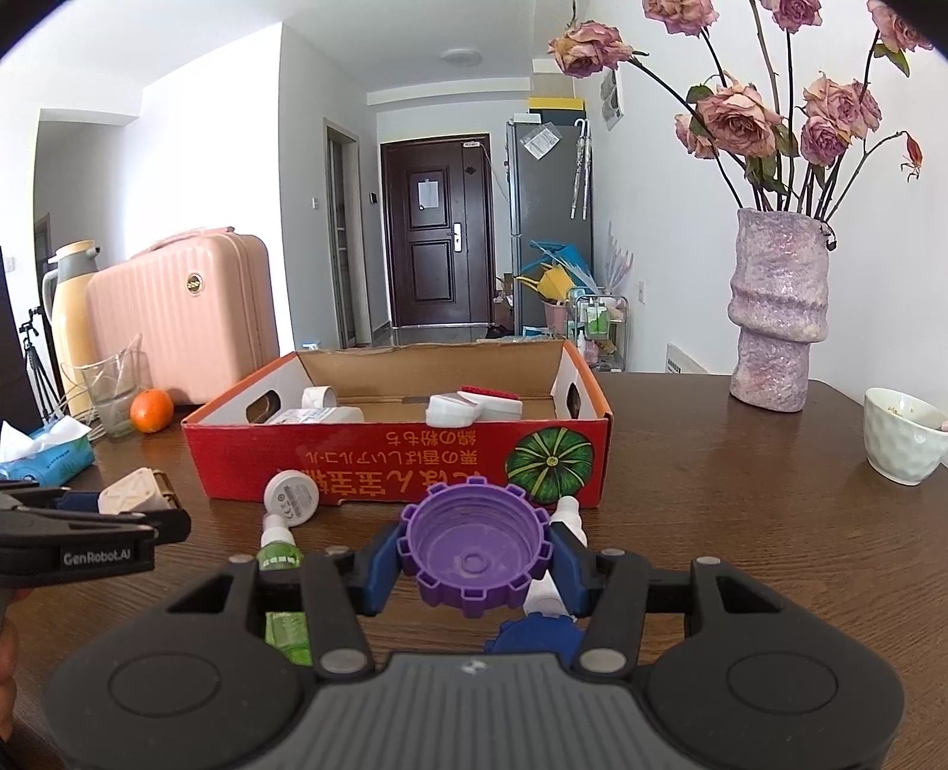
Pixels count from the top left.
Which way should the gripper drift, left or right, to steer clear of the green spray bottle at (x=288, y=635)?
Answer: right
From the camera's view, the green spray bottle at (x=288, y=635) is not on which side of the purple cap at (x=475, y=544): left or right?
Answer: right
